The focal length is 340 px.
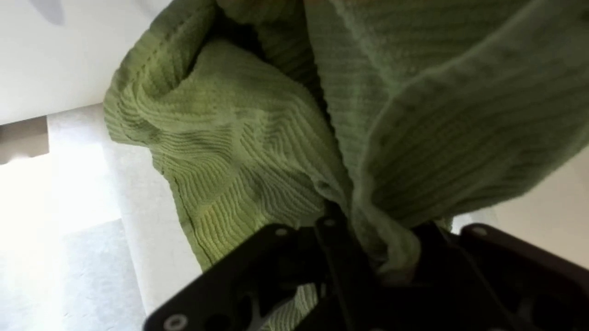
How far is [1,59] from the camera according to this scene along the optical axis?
243mm

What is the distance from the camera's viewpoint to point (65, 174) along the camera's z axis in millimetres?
325

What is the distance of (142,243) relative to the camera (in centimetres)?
31.1

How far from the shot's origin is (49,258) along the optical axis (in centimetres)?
31.0

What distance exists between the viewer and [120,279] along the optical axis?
30.6 centimetres

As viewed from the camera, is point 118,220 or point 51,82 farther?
point 118,220

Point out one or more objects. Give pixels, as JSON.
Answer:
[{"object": "cloth", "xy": [248, 124]}]

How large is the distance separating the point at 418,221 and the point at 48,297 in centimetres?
34.0

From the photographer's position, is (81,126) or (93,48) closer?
(93,48)

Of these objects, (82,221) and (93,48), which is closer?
(93,48)

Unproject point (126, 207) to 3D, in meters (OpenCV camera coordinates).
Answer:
(-0.160, 0.038, 0.318)

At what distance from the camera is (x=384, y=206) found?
0.360ft

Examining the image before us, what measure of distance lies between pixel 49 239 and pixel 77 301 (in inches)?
2.50

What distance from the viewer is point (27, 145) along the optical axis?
1.077 ft

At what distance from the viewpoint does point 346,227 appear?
0.401ft

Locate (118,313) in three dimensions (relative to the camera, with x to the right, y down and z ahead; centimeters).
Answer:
(-15.8, 13.0, 30.0)

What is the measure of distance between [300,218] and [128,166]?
23.6 centimetres

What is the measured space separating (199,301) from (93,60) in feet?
0.847
